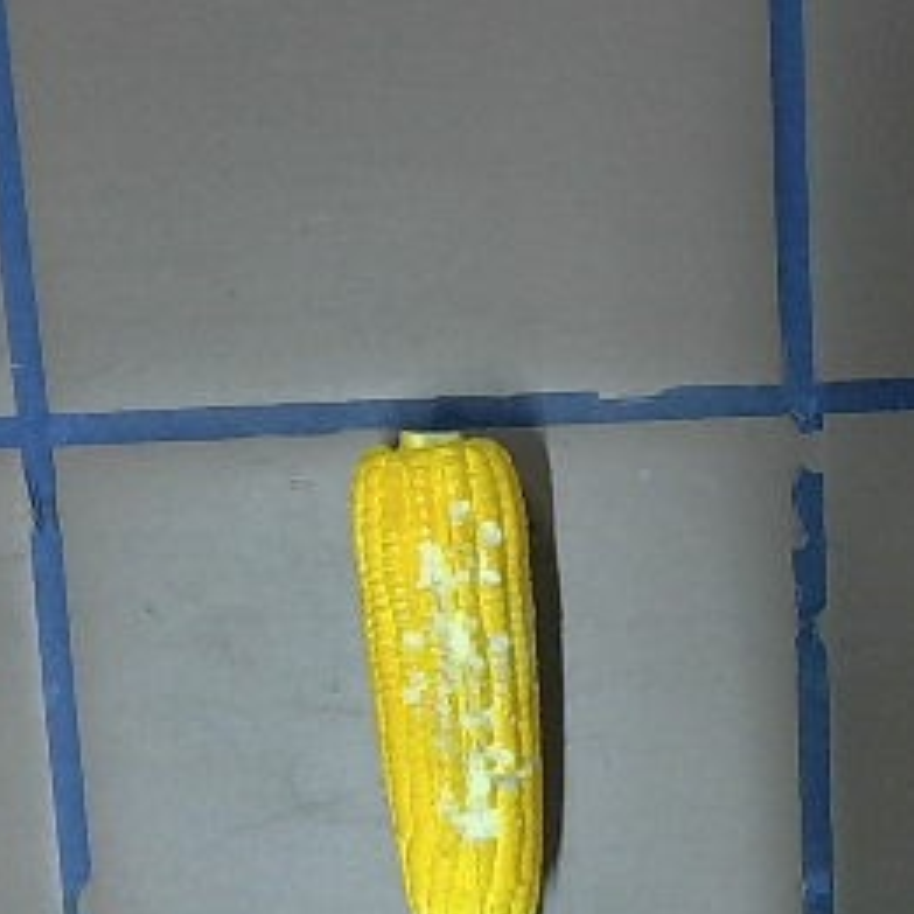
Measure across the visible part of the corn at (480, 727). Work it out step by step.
Real size ≈ 4.6 cm
Edge pixels: (380, 735), (537, 723)
Size in the image = √((537 − 380)² + (735 − 723)²) = 157 px
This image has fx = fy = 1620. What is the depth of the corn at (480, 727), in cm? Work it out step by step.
Depth = focal length × real size / size in the image = 1620 × 4.6 / 157 = 47.5 cm
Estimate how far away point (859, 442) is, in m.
0.50
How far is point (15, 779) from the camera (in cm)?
51.9
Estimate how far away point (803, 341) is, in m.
0.49
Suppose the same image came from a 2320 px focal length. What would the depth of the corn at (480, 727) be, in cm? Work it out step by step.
Depth = focal length × real size / size in the image = 2320 × 4.6 / 157 = 68.0 cm
